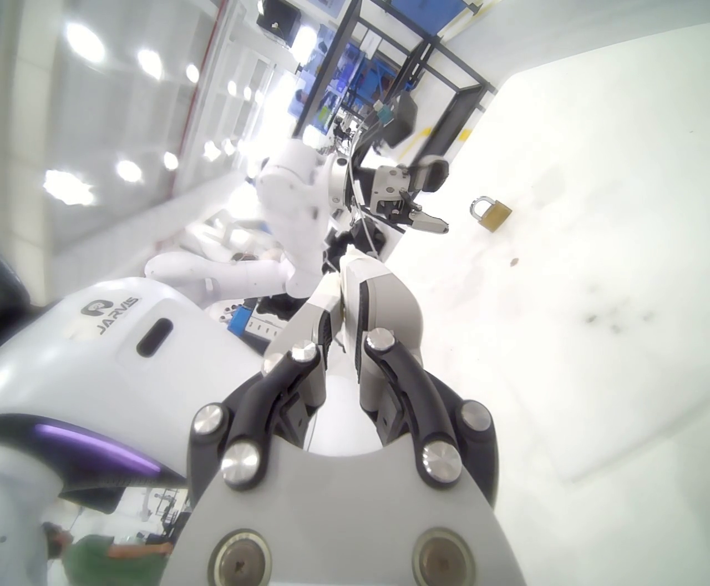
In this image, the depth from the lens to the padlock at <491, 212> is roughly 426 millimetres.
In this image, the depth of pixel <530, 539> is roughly 217 millimetres.
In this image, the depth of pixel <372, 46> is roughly 3698 millimetres.
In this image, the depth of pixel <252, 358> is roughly 477 millimetres.
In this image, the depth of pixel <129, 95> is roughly 3277 millimetres.
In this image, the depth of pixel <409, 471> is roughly 58 millimetres.
